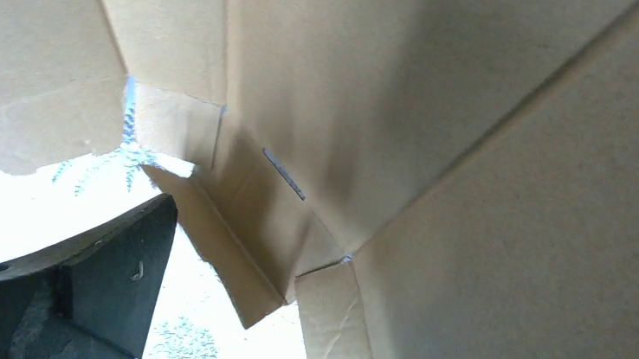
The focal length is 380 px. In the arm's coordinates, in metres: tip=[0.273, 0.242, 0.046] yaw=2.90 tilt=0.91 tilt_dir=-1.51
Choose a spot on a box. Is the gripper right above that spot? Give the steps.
Box: pixel (421, 214)
Where the gripper would land: (311, 189)
Offset right in the picture ≈ 0.054 m
Offset up in the picture ≈ 0.004 m
Picture right, in the arm's axes = (cos(yaw), sin(yaw)) = (cos(2.90), sin(2.90)) = (-0.971, 0.239)
Picture up, in the arm's axes = (-sin(yaw), cos(yaw)) = (-0.239, -0.971)
Move = offset right * picture right + offset up * picture up = 0.054 * (-0.971, 0.239) + 0.004 * (-0.239, -0.971) = (-0.053, 0.009) m
New position = tip + move = (0.273, 0.242) + (-0.053, 0.009) = (0.220, 0.251) m
Length of the move = sqrt((-0.053)^2 + 0.009^2) = 0.054 m
Lined up (within 0.02 m)? 0.054 >= 0.02, so no
